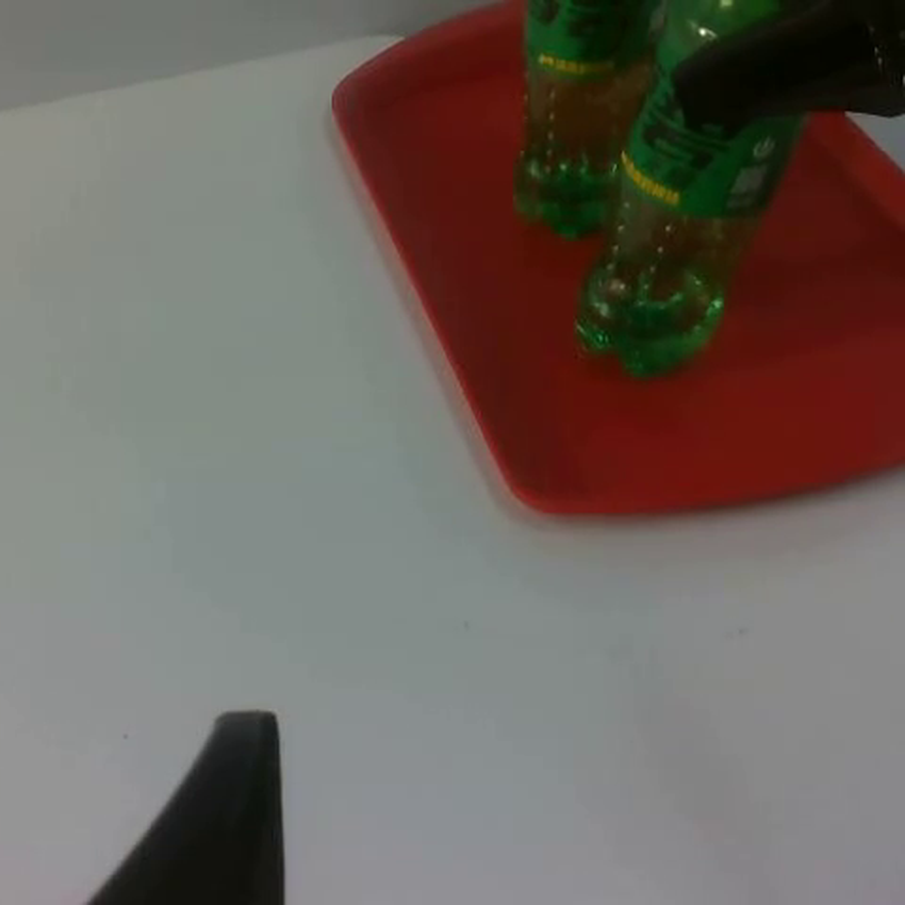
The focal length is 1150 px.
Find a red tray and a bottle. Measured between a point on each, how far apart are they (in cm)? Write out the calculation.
Red tray: at (789, 406), depth ~ 51.6 cm
Bottle: at (698, 183), depth ~ 44.3 cm
Gap in the image plane ~ 10.3 cm
Depth gap = 51.6 - 44.3 = 7.3 cm
Straight-line distance = sqrt(gap in the image plane**2 + depth gap**2) = sqrt(10.3**2 + 7.3**2) = 12.6 cm
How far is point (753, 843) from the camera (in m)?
0.398
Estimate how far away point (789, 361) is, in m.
0.533
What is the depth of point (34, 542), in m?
0.511
